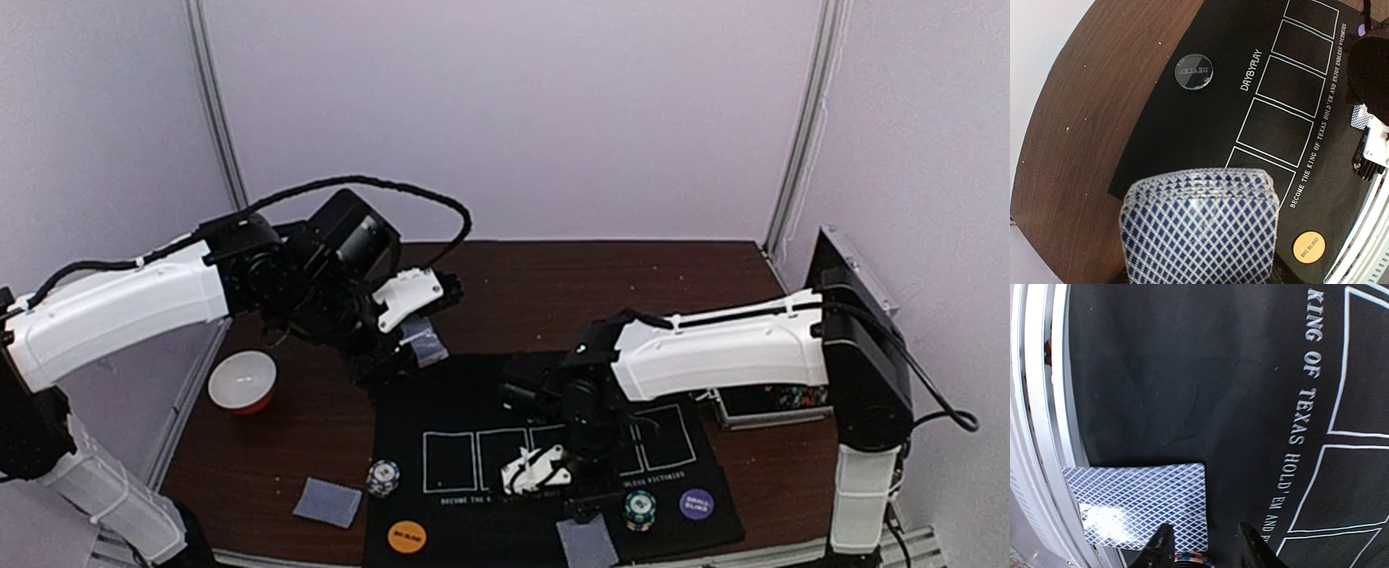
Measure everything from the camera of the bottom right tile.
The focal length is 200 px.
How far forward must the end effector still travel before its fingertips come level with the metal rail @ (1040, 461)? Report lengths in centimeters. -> roughly 4.3 centimetres
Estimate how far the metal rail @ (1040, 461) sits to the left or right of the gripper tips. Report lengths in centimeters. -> left by 13.9 centimetres
